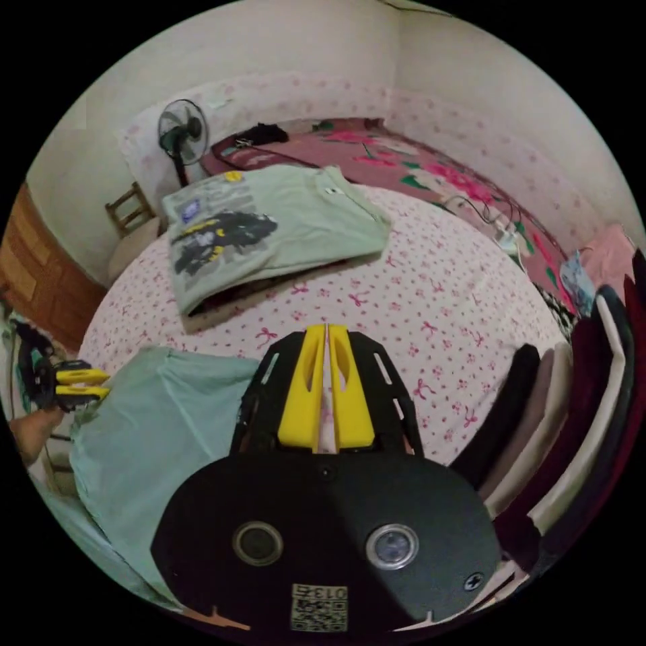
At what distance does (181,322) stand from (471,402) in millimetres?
524

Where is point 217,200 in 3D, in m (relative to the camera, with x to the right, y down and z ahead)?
(-0.174, -0.205, 0.239)

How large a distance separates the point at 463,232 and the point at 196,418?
752 millimetres

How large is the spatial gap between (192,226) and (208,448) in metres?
0.336

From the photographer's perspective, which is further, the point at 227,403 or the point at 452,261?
the point at 452,261

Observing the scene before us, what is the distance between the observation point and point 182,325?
287 millimetres

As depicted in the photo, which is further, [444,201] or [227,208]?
[444,201]

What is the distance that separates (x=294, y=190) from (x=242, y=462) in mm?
384

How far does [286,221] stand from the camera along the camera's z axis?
28.3 cm

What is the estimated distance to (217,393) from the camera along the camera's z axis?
0.238 meters

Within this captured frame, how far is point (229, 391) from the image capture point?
0.240 m

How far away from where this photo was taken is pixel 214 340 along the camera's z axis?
278mm

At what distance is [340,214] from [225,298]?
25.6cm

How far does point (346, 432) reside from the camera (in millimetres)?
61

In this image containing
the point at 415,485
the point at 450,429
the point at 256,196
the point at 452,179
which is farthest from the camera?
the point at 452,179

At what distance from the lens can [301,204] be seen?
0.965 ft

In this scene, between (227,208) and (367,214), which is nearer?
(227,208)

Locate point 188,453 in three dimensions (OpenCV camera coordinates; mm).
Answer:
(-197, 185, 195)

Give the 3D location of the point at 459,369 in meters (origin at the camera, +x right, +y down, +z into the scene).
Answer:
(0.226, 0.073, 0.262)

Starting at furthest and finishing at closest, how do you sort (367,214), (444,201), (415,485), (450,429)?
(444,201), (367,214), (450,429), (415,485)

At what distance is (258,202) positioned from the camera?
10.27 inches

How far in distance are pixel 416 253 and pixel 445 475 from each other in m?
0.424

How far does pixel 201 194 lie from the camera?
24.6cm
